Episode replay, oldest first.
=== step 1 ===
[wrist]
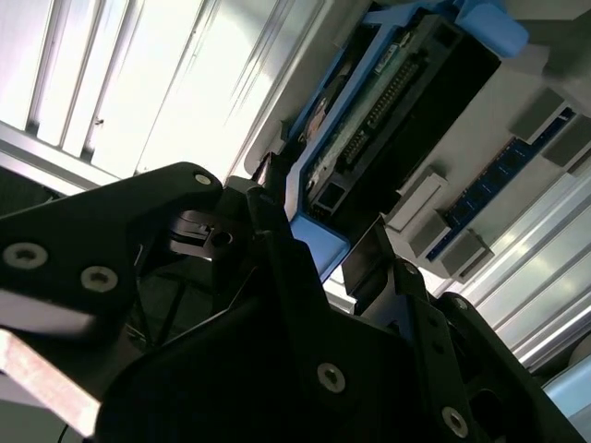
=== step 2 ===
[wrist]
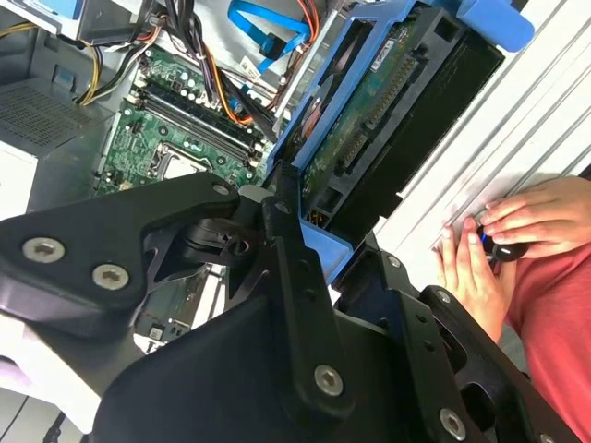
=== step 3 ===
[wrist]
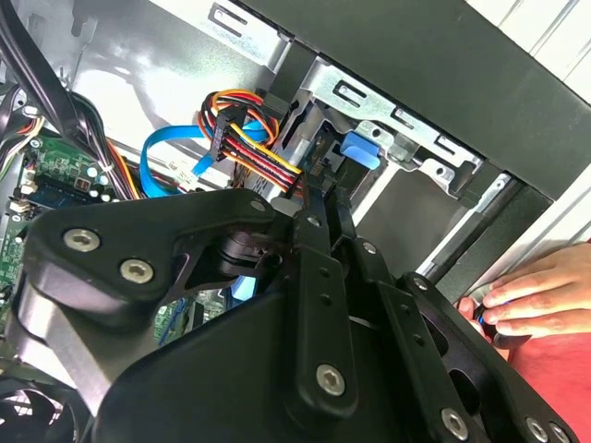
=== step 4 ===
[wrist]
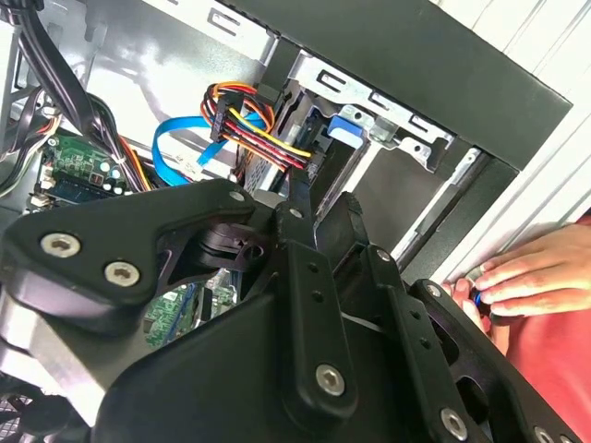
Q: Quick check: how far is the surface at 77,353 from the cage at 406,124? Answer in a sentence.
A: The distance of the surface at 77,353 from the cage at 406,124 is about 6 inches.
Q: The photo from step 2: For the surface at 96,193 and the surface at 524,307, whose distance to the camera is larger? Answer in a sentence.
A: Out of the surface at 96,193 and the surface at 524,307, the one further from the camera is the surface at 524,307.
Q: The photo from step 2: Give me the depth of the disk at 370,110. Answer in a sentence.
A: By my estimate, the disk at 370,110 is 5 inches from the camera.
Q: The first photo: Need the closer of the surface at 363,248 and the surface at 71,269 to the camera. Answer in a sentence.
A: Comparing the surface at 363,248 with the surface at 71,269, the nearer to the camera is the surface at 71,269.
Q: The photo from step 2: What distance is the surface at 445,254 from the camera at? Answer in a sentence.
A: Along the camera's viewing axis, the surface at 445,254 is 20 inches out.
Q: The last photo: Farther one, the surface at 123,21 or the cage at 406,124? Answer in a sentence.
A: Between the surface at 123,21 and the cage at 406,124, the one lying at greater depth is the surface at 123,21.
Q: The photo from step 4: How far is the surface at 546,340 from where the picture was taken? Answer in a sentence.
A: The z-distance from the camera to the surface at 546,340 is 22 inches.
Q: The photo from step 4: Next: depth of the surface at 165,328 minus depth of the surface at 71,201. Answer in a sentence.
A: The range offset of the surface at 165,328 beyond the surface at 71,201 is 5 inches.
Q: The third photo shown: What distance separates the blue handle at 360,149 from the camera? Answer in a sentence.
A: The camera is separated from the blue handle at 360,149 by 6 inches.
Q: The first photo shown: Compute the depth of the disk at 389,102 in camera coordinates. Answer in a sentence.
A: The estimated depth of the disk at 389,102 from the camera is 4 inches.
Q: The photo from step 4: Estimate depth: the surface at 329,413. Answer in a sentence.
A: The camera sees the surface at 329,413 at a depth of 2 inches.
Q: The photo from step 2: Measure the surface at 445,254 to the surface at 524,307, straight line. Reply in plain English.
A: Straight-line distance, the surface at 445,254 to the surface at 524,307: 13 inches.
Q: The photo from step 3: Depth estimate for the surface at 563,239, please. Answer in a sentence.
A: The depth of the surface at 563,239 is 16 inches.
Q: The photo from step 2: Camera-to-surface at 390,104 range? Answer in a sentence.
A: The z-distance from the camera to the surface at 390,104 is 4 inches.
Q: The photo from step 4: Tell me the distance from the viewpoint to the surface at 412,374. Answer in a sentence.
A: The surface at 412,374 is at a depth of 3 inches.
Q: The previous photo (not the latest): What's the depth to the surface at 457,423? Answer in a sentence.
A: The range from the camera to the surface at 457,423 is 3 inches.
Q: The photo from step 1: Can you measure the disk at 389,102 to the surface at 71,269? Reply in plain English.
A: Straight-line distance, the disk at 389,102 to the surface at 71,269: 4 inches.
